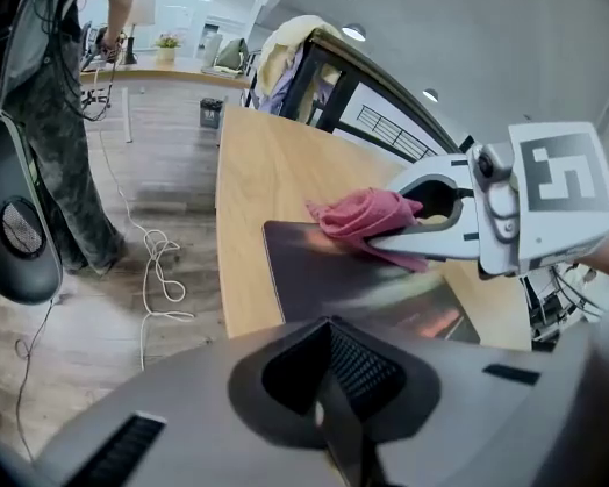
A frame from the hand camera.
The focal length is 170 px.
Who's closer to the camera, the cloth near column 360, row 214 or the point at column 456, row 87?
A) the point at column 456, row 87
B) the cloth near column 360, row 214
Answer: B
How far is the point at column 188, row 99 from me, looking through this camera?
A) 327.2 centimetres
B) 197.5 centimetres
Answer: B
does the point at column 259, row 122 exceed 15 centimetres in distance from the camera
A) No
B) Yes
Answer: B
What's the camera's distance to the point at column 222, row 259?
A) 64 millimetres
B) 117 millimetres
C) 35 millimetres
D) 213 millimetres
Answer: B
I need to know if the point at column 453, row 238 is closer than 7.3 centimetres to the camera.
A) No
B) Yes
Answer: A
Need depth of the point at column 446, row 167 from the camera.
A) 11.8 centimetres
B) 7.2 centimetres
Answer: A
